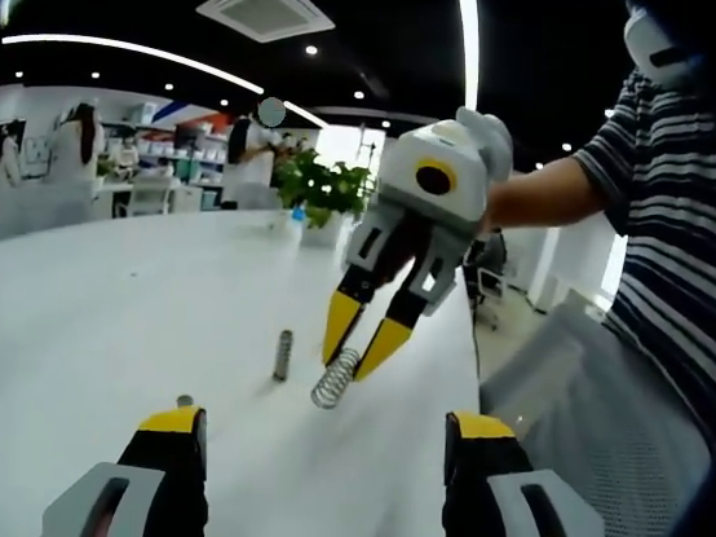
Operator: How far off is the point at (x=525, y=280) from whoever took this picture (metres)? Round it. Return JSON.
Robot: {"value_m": 4.2}
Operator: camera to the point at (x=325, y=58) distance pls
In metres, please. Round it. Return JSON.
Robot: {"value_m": 3.0}
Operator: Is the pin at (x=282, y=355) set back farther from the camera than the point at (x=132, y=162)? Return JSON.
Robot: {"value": false}
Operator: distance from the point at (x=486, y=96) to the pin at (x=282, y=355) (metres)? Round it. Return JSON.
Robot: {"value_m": 4.1}
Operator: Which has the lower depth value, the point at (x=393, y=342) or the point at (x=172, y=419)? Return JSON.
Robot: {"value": "point at (x=172, y=419)"}
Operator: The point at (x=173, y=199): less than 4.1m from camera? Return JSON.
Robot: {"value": true}
